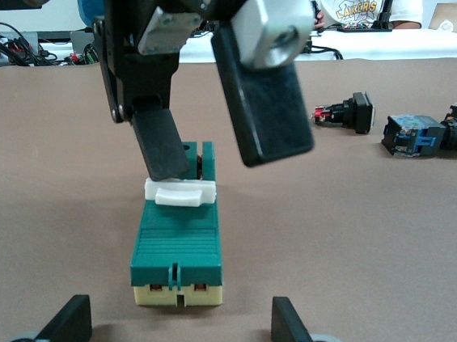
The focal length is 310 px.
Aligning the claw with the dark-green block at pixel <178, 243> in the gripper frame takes 0.1 centimeters left and 4.0 centimeters up.
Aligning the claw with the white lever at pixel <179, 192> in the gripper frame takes 0.1 centimeters left and 6.5 centimeters up.
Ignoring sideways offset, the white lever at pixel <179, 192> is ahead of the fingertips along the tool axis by 0.9 centimeters.
